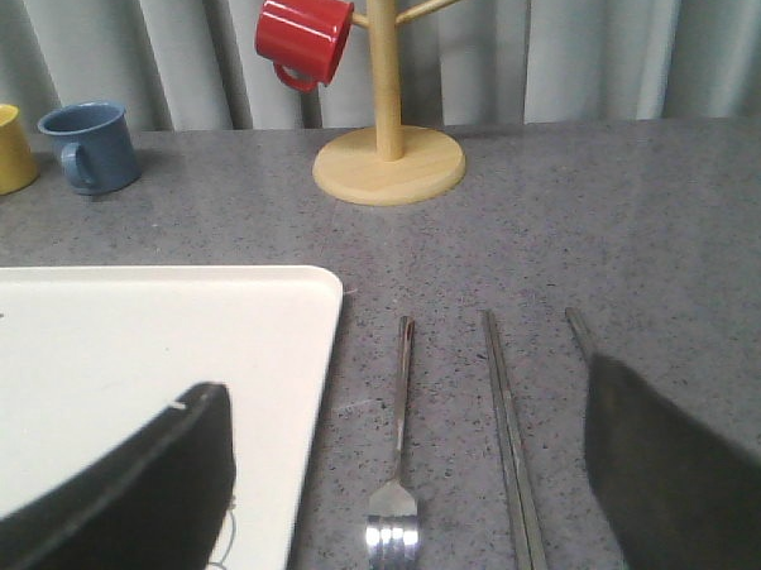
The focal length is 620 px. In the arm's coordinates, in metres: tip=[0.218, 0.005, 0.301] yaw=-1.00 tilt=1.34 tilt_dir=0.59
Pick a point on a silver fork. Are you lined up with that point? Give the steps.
Silver fork: at (398, 444)
Where the gripper would land, going straight down: below the picture
Gap right in the picture ≈ -0.024 m
Gap up in the picture ≈ 0.145 m
Picture right, in the arm's axes = (cos(yaw), sin(yaw)) = (cos(-1.00), sin(-1.00)) = (0.540, -0.841)
Picture up, in the arm's axes = (-sin(yaw), cos(yaw)) = (0.841, 0.540)
Move = gap right × picture right + gap up × picture up = -0.024 × (0.540, -0.841) + 0.145 × (0.841, 0.540) = (0.109, 0.098) m
New position = tip + move = (0.218, 0.005) + (0.109, 0.098) = (0.327, 0.103) m
Length of the move = √(0.109² + 0.098²) = 0.147 m
Lined up (within 0.02 m)? 0.147 ≥ 0.02, so no
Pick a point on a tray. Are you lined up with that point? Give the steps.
Tray: at (152, 341)
Where the gripper would land, going straight down: below the picture
Gap right in the picture ≈ -0.189 m
Gap up in the picture ≈ 0.233 m
Picture right, in the arm's axes = (cos(yaw), sin(yaw)) = (cos(-1.00), sin(-1.00)) = (0.540, -0.841)
Picture up, in the arm's axes = (-sin(yaw), cos(yaw)) = (0.841, 0.540)
Move = gap right × picture right + gap up × picture up = -0.189 × (0.540, -0.841) + 0.233 × (0.841, 0.540) = (0.094, 0.285) m
New position = tip + move = (0.218, 0.005) + (0.094, 0.285) = (0.312, 0.290) m
Length of the move = √(0.094² + 0.285²) = 0.300 m
Lined up (within 0.02 m)? 0.300 ≥ 0.02, so no
